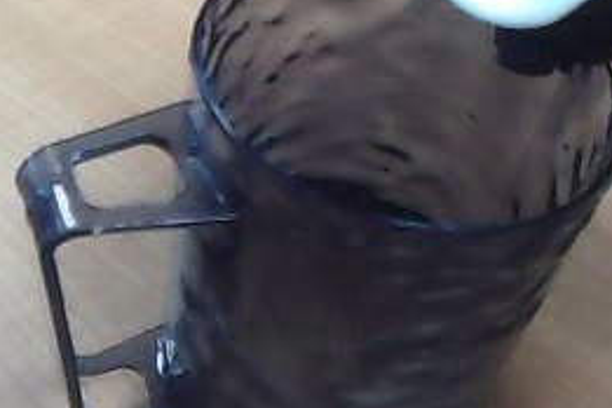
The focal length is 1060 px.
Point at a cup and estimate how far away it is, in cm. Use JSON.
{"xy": [388, 191], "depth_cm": 25.0}
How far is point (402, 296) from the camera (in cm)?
16.8
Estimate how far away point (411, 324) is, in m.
0.17
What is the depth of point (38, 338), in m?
0.24
